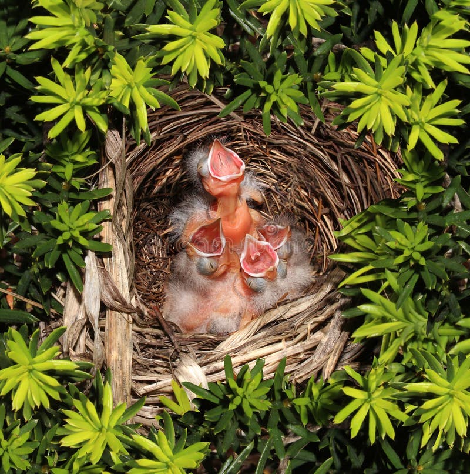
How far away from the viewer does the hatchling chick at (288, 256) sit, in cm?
The range from the camera to the hatchling chick at (288, 256) is 35.1 cm.
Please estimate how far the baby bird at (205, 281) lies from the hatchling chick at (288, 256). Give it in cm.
Going straight from the baby bird at (205, 281) to the hatchling chick at (288, 256) covers 3.7 cm.
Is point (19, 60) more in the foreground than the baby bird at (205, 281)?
Yes
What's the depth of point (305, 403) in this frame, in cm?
From the lens, point (305, 403) is about 24.8 cm away.
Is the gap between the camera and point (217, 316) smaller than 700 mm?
Yes
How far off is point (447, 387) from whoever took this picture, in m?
Point (447, 387) sits 0.227 m from the camera.
